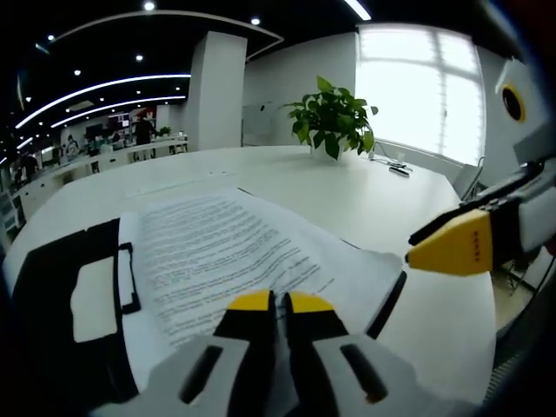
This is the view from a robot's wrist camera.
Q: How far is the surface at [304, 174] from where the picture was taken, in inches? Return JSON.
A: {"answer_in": 19.1}
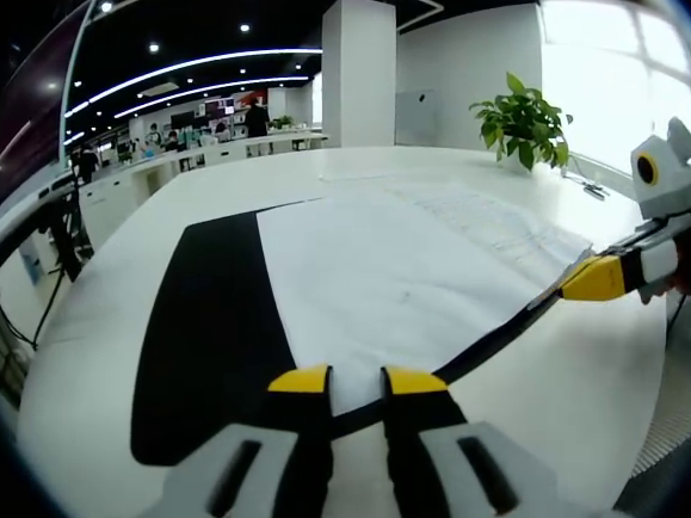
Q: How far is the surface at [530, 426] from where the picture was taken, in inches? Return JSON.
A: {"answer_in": 3.1}
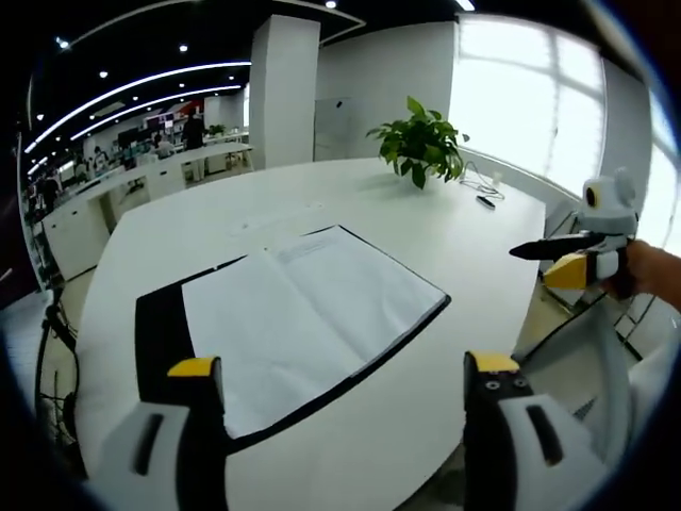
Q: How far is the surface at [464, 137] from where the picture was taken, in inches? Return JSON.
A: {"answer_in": 29.4}
